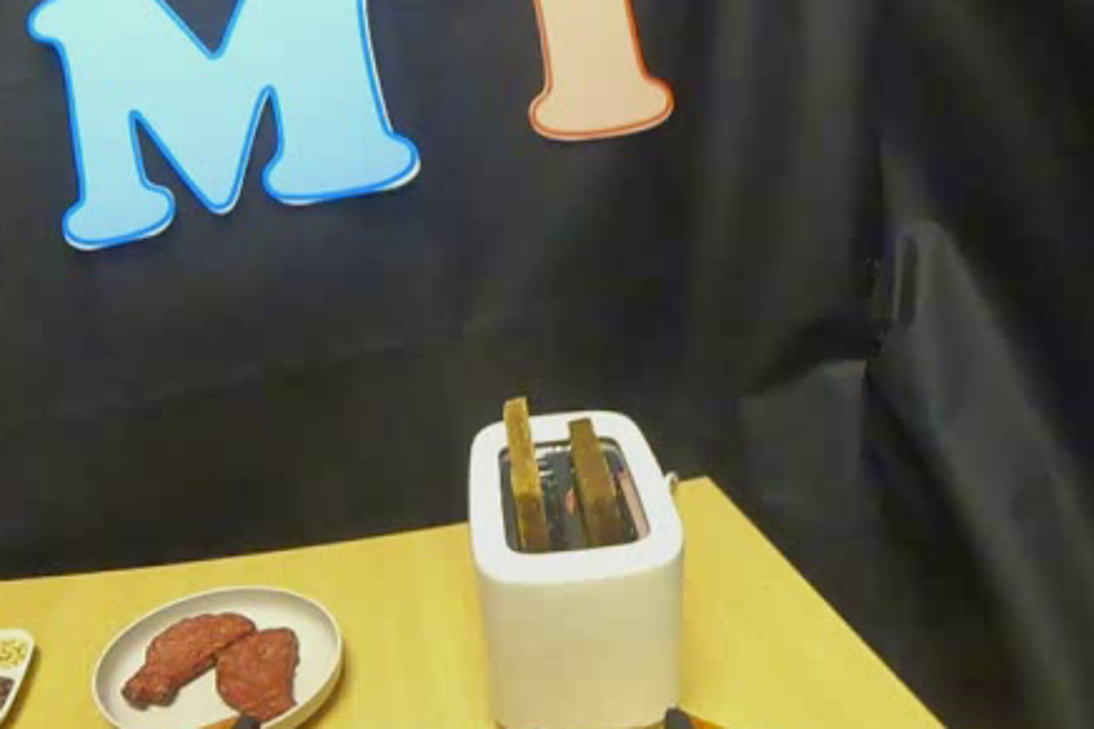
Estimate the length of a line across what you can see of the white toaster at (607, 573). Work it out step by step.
Real size ≈ 11.5 cm
Edges: (479, 573), (682, 573)
Size in the image = 682 − 479 = 203 px
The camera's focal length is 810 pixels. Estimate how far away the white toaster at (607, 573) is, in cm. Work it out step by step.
Distance from the camera = focal length × real size ÷ size in the image = 810 × 11.5 ÷ 203 = 45.9 cm
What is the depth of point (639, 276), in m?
0.97
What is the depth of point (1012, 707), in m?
0.70
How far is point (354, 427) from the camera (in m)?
0.93
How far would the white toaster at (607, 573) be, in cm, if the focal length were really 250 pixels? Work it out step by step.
Distance from the camera = focal length × real size ÷ size in the image = 250 × 11.5 ÷ 203 = 14.2 cm
